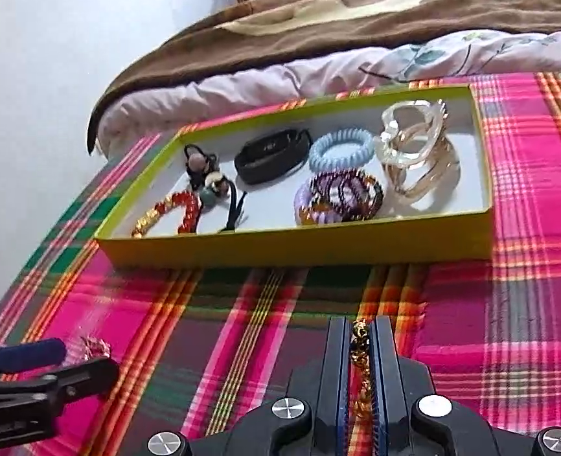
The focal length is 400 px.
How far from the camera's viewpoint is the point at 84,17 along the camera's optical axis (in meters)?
1.451

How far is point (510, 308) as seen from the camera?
0.529 feet

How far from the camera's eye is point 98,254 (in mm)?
340

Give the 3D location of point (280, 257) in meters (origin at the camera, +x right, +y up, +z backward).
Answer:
(0.000, -0.017, -0.233)

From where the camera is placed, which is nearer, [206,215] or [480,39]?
[206,215]

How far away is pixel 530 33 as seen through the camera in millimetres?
532

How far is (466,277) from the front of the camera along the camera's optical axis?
0.185 meters

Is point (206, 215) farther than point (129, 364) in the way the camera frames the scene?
Yes

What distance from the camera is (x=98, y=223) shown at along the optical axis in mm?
390

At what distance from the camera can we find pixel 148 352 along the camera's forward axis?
0.229m

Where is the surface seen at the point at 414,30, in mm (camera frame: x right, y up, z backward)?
(236, 372, -646)

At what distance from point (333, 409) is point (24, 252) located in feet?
5.120

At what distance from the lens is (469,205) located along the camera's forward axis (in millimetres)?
218

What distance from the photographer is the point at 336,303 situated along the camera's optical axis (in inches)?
8.12

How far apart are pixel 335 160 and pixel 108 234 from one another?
0.191 meters

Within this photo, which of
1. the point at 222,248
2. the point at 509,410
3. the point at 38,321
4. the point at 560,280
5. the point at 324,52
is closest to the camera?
the point at 509,410

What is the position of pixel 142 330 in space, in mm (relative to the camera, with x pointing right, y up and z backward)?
(-92, -65, -246)

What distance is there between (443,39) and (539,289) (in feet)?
1.894

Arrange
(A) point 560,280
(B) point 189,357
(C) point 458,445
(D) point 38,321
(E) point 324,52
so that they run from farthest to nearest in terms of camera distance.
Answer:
(E) point 324,52, (D) point 38,321, (B) point 189,357, (A) point 560,280, (C) point 458,445

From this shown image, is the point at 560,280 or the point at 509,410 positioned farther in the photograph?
the point at 560,280

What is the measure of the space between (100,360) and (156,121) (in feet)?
2.350

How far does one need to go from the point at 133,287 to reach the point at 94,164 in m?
1.513

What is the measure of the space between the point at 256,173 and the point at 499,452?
10.85 inches
